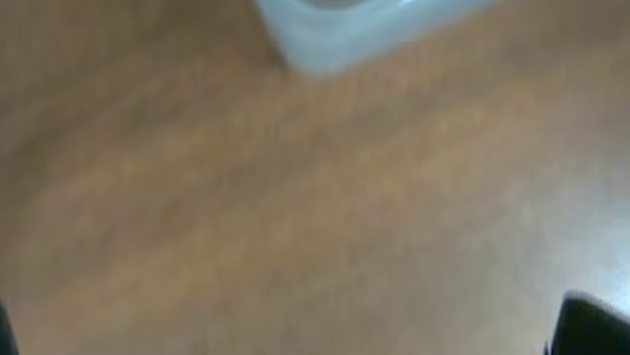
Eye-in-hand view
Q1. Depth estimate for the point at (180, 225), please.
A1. Approx. 25.6 cm

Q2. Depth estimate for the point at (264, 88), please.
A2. Approx. 26.5 cm

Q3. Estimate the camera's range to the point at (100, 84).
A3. Approx. 26.1 cm

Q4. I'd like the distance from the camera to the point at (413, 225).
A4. Approx. 26.0 cm

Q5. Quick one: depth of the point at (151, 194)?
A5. Approx. 25.7 cm

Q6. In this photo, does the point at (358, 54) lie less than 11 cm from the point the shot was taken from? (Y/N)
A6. N

